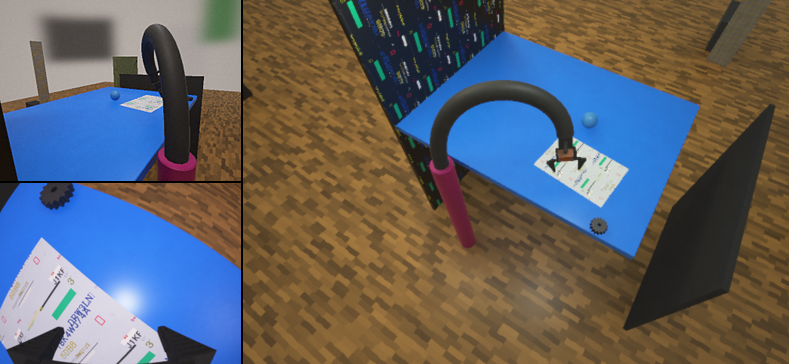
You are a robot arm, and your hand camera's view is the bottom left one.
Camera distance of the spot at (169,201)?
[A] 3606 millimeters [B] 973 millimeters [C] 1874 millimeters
[B]
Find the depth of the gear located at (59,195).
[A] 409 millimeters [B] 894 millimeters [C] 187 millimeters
[C]
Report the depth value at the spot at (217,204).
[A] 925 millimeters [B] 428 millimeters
[A]
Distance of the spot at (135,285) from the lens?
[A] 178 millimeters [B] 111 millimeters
[A]
